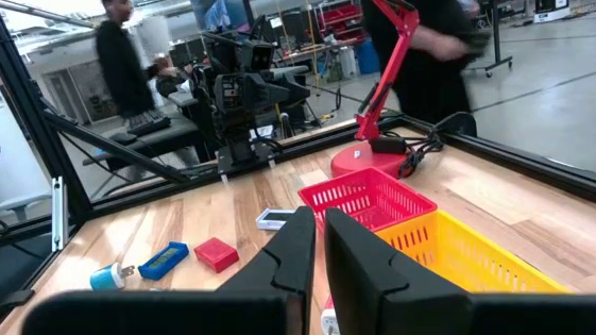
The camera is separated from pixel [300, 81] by 619 millimeters.
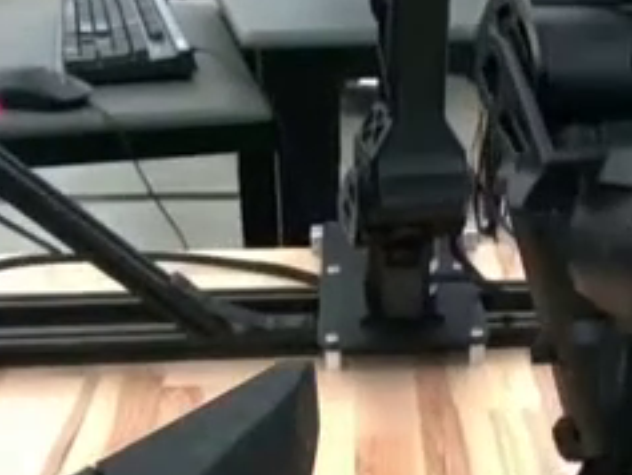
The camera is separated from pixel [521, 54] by 323 millimeters.
